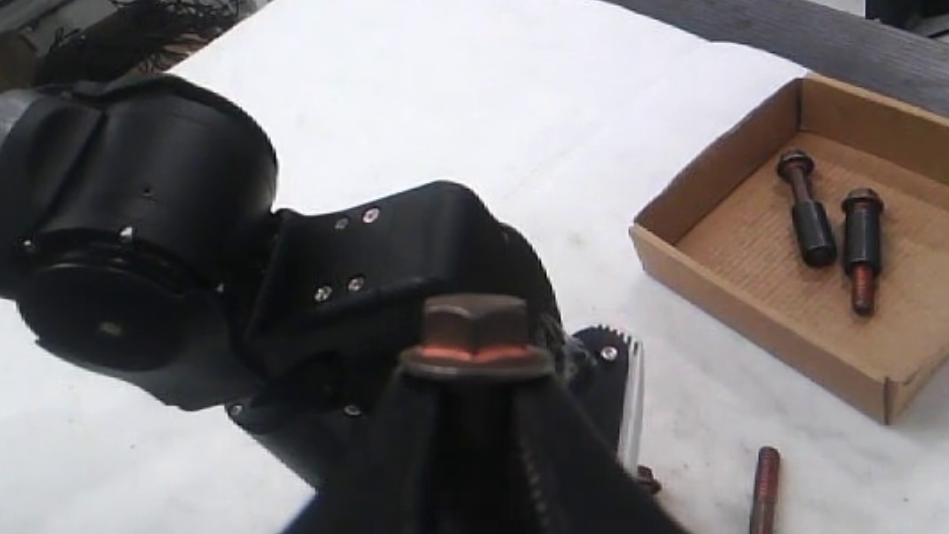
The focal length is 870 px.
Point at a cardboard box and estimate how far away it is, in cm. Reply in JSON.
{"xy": [754, 315], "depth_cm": 43.0}
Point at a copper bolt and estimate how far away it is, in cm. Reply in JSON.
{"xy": [474, 335], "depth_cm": 10.7}
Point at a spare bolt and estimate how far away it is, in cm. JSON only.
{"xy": [759, 511], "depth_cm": 38.7}
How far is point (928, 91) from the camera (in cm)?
53.2
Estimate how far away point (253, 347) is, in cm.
25.1
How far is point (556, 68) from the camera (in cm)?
65.5
